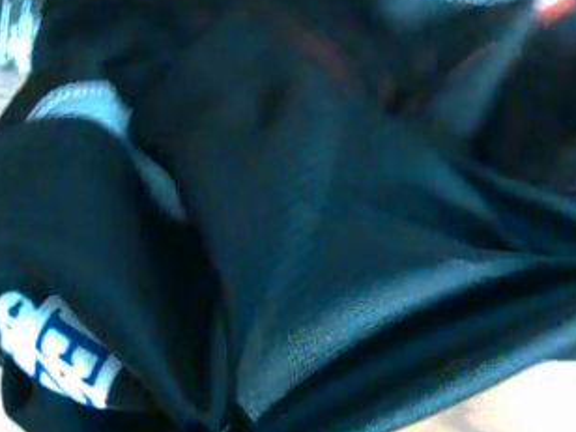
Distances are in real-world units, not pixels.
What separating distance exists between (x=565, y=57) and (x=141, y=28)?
0.21 meters

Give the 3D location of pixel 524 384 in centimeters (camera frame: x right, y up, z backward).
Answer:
(13.6, -9.8, -37.5)

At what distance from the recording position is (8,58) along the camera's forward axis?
22.9cm

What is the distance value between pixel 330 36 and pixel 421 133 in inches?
2.46

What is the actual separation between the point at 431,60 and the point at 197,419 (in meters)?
0.24

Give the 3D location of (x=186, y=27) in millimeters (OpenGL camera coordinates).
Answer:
(-41, 76, -242)

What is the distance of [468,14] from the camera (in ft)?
0.96

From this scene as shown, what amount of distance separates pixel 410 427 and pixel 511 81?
0.19 meters

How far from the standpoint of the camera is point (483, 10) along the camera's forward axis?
0.969 ft

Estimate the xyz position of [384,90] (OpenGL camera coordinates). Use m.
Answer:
(0.043, 0.057, -0.285)

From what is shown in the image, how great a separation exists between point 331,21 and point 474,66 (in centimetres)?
7.4

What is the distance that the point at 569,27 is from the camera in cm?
31.6

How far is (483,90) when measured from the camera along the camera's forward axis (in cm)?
30.2

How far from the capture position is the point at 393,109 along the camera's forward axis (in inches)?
11.33

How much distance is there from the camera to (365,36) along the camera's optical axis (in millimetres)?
278

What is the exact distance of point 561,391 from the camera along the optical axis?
38.8 cm

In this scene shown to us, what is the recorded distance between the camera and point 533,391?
0.38 m
